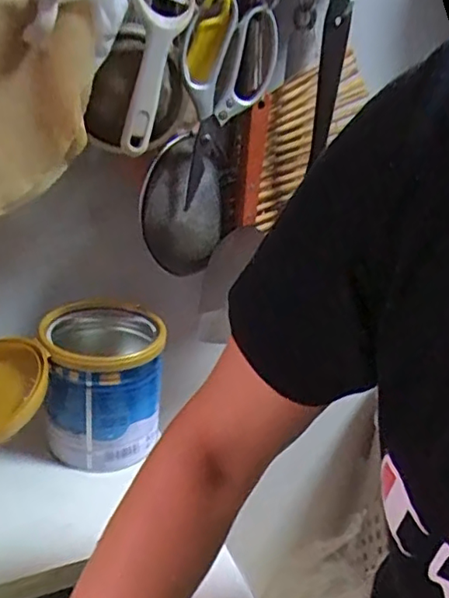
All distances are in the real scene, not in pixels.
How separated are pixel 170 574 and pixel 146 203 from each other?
33.9 cm

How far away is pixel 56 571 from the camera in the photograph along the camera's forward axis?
19.70 inches

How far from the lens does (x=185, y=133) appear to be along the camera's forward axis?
1.957 feet

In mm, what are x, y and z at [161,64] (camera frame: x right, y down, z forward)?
(-52, -196, 497)

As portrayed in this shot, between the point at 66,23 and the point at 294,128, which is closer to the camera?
the point at 66,23

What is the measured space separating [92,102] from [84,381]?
0.256m

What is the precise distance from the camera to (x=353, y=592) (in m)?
1.096

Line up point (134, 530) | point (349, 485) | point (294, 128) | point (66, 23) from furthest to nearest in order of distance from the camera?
point (349, 485) → point (294, 128) → point (66, 23) → point (134, 530)

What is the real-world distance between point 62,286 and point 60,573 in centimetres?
34.6

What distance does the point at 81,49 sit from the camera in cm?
45.8

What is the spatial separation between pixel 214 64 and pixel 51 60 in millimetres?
152

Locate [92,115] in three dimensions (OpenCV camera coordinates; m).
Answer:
(-0.110, -0.153, 0.493)

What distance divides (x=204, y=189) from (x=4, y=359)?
266 millimetres

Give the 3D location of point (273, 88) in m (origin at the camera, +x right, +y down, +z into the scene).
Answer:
(0.050, -0.215, 0.613)

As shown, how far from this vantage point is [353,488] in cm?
108.0

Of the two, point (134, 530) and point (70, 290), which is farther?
point (70, 290)

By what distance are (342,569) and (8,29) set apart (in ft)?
3.358

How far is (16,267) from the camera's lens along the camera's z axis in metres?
0.654

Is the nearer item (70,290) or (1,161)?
(1,161)

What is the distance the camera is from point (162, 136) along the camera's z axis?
571mm

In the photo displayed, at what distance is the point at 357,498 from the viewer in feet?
3.524

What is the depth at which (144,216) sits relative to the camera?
580 millimetres

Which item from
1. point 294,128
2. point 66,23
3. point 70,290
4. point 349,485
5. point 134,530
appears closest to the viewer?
point 134,530
